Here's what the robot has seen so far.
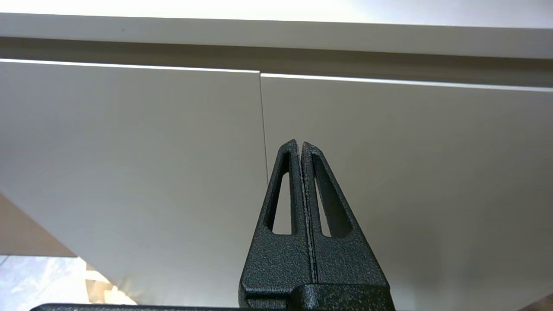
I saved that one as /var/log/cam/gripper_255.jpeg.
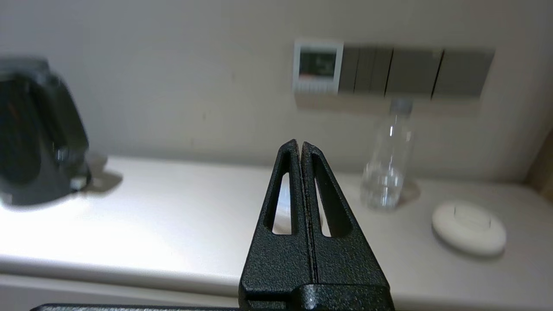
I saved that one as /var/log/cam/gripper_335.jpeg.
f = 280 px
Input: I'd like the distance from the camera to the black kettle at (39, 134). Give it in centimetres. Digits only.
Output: 41.8
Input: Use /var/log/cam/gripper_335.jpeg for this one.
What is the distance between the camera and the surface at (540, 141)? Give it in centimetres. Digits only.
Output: 53.6
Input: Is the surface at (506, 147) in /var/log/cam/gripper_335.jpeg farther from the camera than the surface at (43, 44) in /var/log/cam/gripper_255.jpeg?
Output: Yes.
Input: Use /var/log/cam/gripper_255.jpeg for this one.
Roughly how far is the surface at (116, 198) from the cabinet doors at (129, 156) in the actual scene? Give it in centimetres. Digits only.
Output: 12.2
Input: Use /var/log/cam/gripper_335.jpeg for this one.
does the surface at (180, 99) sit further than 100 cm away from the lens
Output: No.
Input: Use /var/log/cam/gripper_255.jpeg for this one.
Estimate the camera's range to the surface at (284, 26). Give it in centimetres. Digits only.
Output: 24.6
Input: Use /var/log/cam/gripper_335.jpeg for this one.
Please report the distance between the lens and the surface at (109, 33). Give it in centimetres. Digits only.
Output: 53.5
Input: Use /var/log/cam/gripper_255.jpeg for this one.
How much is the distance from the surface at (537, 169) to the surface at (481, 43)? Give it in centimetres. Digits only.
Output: 17.4
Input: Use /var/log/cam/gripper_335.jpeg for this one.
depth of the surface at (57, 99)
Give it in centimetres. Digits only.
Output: 41.4
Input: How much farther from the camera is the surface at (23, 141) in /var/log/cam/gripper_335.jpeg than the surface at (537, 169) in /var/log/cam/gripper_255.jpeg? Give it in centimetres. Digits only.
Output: 9.9
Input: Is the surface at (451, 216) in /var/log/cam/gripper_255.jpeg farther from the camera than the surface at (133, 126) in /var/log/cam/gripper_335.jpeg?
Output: No.
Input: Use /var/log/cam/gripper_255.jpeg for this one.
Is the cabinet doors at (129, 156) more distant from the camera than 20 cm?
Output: Yes.
